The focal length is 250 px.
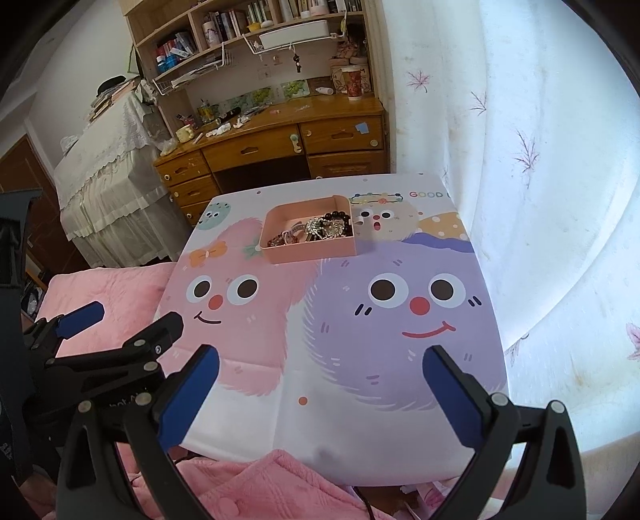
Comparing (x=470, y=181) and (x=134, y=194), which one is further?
(x=134, y=194)

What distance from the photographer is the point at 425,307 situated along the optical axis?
14.05 inches

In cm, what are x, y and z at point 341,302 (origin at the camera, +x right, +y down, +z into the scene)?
(3.2, 4.3, 39.3)

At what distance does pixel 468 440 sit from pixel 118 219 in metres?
1.860

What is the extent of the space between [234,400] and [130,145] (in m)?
1.456

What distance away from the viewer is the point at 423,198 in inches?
20.07

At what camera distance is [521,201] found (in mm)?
217

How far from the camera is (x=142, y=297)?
0.671 m

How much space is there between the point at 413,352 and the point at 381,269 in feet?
0.516

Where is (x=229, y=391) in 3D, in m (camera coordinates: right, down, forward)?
(-0.142, 0.180, 0.331)

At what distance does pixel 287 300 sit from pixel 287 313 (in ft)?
0.084

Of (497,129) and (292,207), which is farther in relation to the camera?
(292,207)

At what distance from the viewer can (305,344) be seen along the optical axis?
0.361m

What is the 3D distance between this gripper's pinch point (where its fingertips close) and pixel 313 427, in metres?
0.228

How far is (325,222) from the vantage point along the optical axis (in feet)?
1.604

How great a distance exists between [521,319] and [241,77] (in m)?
1.662

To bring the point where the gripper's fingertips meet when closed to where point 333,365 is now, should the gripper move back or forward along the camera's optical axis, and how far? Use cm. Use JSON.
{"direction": "forward", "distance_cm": 20.4}

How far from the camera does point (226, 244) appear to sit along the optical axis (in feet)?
1.765

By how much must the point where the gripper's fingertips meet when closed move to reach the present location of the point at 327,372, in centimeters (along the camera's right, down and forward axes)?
(0.8, 10.1, 20.0)

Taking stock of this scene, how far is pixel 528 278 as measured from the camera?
0.731 feet

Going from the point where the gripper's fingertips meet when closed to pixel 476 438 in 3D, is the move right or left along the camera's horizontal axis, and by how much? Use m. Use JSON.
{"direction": "right", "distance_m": 0.052}

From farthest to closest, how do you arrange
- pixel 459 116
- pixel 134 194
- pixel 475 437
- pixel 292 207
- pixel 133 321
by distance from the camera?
pixel 134 194
pixel 133 321
pixel 292 207
pixel 459 116
pixel 475 437

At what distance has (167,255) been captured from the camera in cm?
145.7

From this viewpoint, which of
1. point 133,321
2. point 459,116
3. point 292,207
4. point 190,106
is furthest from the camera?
point 190,106

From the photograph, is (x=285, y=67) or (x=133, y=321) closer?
(x=133, y=321)

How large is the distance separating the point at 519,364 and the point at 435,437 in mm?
151

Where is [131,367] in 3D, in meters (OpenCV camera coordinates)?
(-0.088, 0.042, 0.082)
